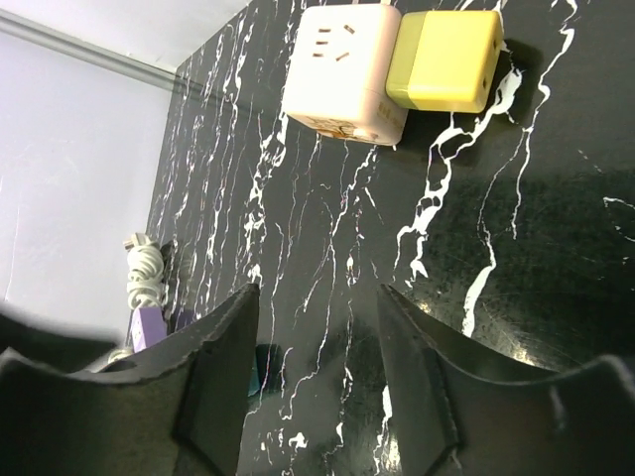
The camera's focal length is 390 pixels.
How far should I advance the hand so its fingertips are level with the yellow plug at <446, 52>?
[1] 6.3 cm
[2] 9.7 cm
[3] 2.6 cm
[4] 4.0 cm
2
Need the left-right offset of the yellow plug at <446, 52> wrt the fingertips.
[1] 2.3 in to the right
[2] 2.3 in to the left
1
